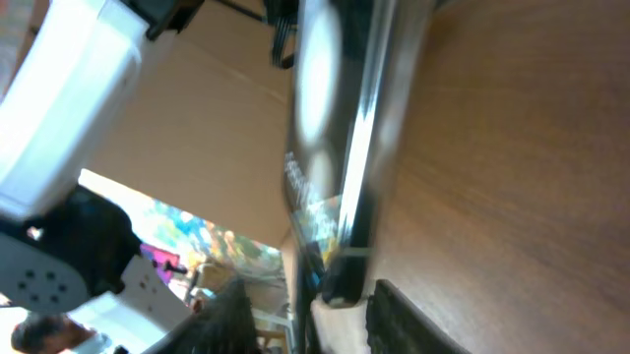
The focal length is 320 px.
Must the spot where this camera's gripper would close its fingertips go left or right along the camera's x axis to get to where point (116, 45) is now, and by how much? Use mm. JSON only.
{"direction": "left", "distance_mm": 118}

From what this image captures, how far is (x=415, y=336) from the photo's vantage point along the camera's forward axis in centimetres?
6.0

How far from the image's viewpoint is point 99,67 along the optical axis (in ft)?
0.643

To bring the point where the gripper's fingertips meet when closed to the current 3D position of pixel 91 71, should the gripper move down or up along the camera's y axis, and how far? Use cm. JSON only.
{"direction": "up", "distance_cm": 10.0}

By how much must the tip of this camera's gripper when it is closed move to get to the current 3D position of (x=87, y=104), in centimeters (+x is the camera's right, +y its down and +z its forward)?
(-14.5, -8.1, 11.0)

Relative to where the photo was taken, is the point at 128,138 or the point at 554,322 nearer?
the point at 554,322

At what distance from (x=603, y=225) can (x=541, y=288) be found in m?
0.068

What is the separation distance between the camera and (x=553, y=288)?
25.5 cm

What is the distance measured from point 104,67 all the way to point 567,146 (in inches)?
15.02

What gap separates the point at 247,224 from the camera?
0.923 metres

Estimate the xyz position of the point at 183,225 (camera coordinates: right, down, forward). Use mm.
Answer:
(-964, 373, 2389)

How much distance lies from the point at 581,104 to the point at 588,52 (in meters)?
0.062

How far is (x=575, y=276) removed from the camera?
0.245m

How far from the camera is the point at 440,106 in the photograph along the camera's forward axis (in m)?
0.507

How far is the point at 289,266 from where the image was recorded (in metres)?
0.802

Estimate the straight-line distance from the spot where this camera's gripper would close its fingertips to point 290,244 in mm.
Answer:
797

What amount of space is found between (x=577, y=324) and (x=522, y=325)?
41 millimetres

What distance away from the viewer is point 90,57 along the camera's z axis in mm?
192

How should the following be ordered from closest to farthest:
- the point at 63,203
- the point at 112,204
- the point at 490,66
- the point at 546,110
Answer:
the point at 63,203 → the point at 112,204 → the point at 546,110 → the point at 490,66

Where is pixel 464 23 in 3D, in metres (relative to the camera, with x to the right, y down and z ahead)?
(0.263, -0.265, 0.549)

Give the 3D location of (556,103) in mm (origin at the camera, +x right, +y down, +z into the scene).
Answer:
(249, -74, 322)

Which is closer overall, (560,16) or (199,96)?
(560,16)

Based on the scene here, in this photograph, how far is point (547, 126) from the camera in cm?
32.1

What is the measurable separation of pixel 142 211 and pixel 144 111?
5.710 ft

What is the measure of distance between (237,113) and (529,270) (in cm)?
70.7

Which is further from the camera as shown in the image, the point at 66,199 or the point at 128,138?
the point at 128,138

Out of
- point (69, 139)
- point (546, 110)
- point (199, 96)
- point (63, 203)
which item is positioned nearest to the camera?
point (69, 139)
